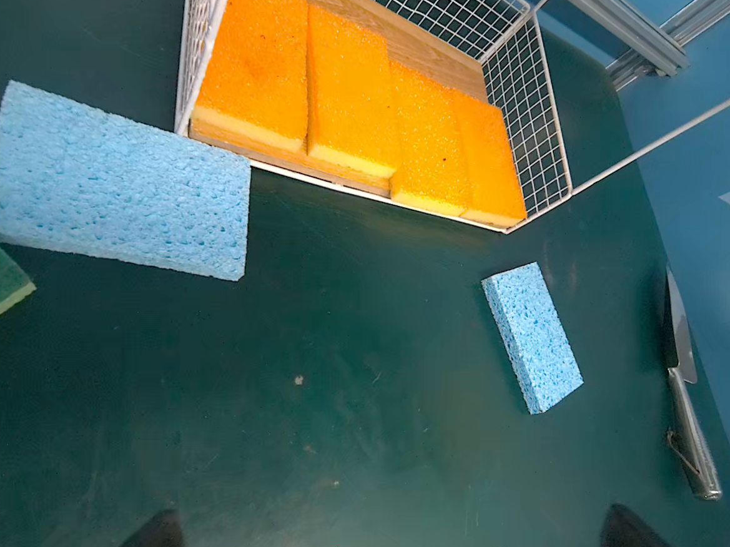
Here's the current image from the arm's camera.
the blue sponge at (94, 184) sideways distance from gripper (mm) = 149 left
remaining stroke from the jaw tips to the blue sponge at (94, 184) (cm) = 14
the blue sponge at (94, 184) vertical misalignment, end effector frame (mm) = 29 up
